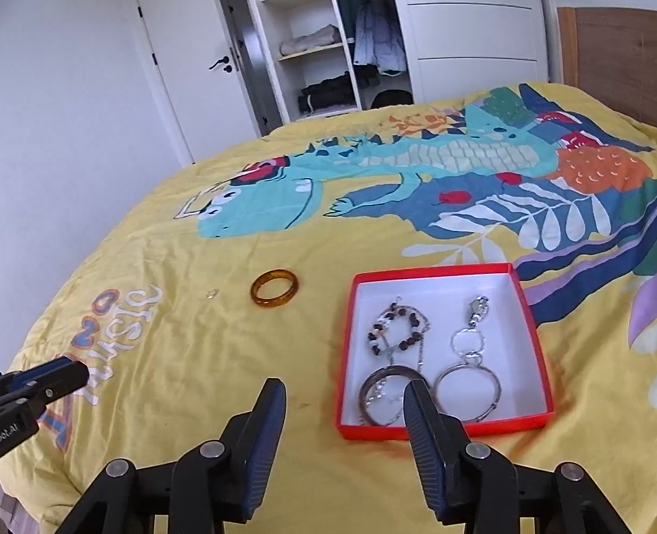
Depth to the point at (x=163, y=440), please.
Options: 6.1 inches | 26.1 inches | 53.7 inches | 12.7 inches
12.7 inches
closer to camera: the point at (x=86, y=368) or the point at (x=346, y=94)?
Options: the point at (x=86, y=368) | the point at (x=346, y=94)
the point at (x=86, y=368)
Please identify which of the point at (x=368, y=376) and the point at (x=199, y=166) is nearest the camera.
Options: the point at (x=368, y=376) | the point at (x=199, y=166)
the point at (x=368, y=376)
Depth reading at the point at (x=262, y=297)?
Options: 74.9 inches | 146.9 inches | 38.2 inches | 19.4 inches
19.4 inches
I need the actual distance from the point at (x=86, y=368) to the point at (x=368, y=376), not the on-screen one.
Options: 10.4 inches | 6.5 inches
10.4 inches
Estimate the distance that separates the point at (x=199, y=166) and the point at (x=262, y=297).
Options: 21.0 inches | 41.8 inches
41.8 inches
